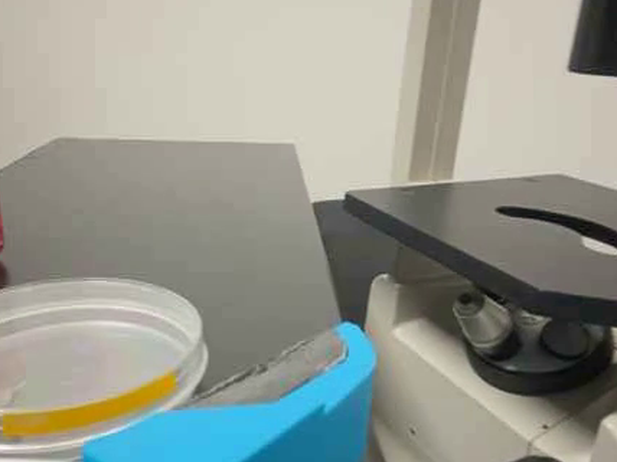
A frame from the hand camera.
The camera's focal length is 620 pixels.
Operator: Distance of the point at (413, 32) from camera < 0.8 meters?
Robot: yes
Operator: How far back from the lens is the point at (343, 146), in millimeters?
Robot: 1093
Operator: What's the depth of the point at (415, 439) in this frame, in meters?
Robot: 0.390
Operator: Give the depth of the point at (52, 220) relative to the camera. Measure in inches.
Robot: 15.2
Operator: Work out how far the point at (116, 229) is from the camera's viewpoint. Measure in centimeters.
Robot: 37.6
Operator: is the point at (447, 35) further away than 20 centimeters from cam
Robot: yes
